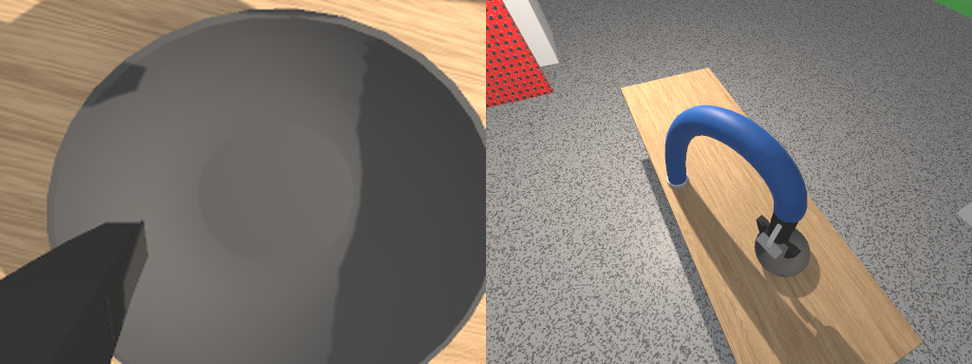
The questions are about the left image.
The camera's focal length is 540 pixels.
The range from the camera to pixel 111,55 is 0.256 metres.
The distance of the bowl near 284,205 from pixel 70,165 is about 0.106 metres.
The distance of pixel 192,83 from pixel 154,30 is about 0.033 metres.
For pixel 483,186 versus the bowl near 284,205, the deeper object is the bowl near 284,205.
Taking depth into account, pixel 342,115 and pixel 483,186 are 0.071 metres apart.
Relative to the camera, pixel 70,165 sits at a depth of 0.227 metres.
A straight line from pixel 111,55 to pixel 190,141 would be 0.053 metres long.
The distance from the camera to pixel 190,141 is 0.264 metres.
